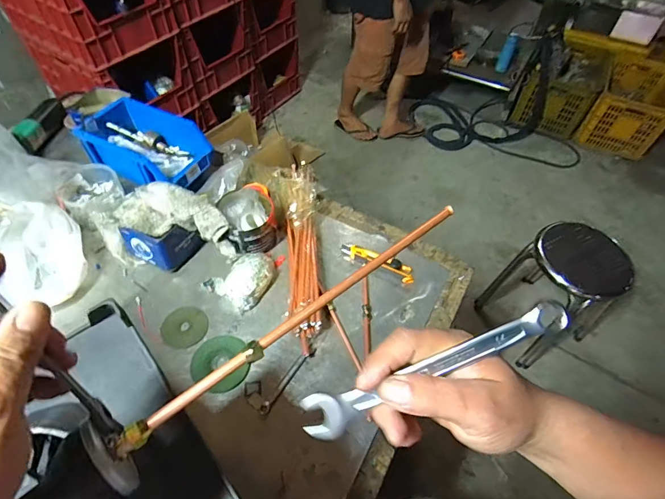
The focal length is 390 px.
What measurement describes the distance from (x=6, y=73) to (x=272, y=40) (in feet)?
3.964

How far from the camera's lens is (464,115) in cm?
245.9

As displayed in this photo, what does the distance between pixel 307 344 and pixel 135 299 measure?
1.106ft

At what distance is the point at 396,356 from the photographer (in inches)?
9.70

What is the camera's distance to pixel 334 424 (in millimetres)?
254

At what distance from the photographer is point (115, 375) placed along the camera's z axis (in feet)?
1.105

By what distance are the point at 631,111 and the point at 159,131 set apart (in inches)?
93.30

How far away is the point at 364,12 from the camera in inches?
65.52

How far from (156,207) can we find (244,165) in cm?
23.6

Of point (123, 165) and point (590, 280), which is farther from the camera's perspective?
point (590, 280)

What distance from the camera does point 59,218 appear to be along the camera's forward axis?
74.7cm

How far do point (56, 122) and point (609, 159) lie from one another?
2.626m

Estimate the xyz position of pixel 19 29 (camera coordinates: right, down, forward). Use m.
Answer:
(-1.197, -0.841, 1.487)

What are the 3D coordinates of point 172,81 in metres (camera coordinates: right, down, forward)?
(-0.685, -0.721, 1.675)

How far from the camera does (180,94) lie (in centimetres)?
171.3

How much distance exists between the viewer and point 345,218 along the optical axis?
0.889 meters

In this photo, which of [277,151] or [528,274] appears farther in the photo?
[277,151]

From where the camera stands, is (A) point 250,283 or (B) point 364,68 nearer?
(A) point 250,283

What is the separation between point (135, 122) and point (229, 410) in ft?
2.322

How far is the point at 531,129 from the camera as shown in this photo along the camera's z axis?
7.537 ft

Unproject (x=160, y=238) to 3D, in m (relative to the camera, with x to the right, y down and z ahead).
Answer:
(-0.314, -0.020, 0.716)

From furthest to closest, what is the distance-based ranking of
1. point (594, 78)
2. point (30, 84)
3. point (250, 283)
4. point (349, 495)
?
point (594, 78)
point (30, 84)
point (250, 283)
point (349, 495)

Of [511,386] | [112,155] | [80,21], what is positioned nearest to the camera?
[511,386]
